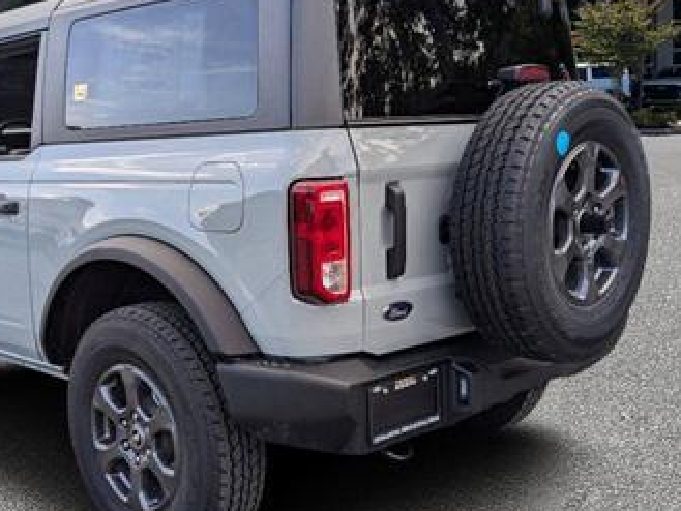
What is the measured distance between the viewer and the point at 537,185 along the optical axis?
3231 millimetres

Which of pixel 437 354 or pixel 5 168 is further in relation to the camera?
pixel 5 168

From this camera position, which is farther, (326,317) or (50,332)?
(50,332)

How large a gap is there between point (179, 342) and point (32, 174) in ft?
3.53

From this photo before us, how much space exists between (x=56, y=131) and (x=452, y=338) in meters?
1.68

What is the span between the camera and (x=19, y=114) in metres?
4.28

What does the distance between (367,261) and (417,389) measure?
0.44 m

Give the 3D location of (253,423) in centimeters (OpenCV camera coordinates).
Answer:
(-26, 50, 313)

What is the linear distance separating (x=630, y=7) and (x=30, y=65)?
91.2 feet

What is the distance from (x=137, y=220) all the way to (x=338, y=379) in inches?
34.5

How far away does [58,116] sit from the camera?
3894 mm

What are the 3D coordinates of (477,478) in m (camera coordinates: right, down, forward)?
(0.53, 0.87, 4.22)

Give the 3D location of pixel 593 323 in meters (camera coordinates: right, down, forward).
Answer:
(0.82, 0.22, 3.52)

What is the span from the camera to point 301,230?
9.90 ft

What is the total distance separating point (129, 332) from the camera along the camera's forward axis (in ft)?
11.0

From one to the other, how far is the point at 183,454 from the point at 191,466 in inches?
2.0

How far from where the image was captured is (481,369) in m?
3.47

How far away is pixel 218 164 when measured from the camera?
3.17 m

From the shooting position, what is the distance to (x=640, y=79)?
3143 cm

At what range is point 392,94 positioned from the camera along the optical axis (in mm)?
3355
